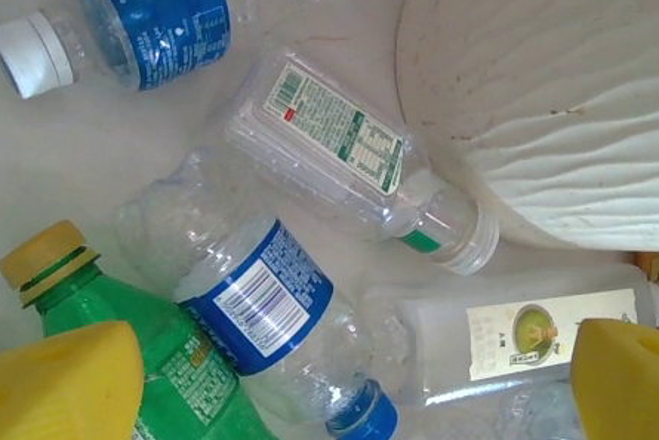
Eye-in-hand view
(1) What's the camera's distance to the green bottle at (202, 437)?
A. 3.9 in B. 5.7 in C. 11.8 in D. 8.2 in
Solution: D
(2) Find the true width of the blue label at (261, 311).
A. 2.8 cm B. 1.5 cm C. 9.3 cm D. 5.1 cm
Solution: D
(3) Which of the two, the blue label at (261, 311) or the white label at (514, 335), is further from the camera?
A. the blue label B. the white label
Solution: B
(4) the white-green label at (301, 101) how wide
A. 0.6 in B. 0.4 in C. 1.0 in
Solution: C
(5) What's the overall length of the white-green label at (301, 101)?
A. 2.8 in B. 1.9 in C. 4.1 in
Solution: A
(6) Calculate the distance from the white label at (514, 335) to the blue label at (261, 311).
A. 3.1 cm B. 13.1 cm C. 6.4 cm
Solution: B
